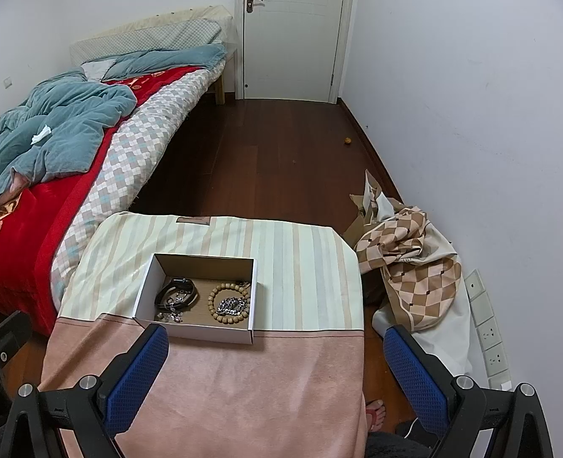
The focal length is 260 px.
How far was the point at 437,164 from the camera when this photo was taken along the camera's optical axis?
2.969 ft

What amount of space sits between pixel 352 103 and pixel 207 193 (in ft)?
4.628

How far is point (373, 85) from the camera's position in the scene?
1.462 meters

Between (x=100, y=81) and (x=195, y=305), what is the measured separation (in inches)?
81.04

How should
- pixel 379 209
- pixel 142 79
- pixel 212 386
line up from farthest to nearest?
pixel 142 79 → pixel 379 209 → pixel 212 386

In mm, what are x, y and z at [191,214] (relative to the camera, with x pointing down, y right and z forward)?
(-73, -423, 1175)

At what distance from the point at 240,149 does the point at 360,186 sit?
0.760 m

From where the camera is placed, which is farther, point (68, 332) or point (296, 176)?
point (296, 176)

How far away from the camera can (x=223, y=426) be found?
286 millimetres

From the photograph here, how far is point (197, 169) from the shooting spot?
1.406 m

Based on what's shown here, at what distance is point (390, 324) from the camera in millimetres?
757

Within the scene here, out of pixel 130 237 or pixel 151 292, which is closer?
pixel 151 292

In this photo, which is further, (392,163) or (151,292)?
(392,163)

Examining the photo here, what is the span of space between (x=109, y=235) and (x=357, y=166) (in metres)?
1.414

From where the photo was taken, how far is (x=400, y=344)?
9.3cm

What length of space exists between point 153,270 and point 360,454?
17.83 inches

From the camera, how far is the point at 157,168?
4.568 ft

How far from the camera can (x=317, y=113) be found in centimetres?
202.6

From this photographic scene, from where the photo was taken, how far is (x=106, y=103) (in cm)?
72.6

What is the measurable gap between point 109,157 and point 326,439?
0.880 m

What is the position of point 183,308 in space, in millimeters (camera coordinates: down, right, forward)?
(133, -167, 404)

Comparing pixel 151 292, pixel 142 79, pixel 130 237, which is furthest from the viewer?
pixel 142 79

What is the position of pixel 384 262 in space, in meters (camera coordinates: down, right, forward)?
(0.094, 0.300, 0.707)
